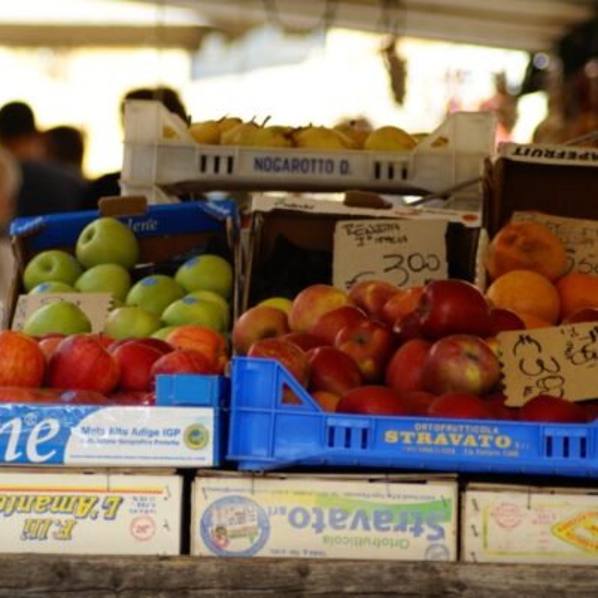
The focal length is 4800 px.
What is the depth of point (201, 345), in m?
5.546
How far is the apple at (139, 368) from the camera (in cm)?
553.0
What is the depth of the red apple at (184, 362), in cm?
550.0
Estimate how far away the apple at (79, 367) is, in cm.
551.0
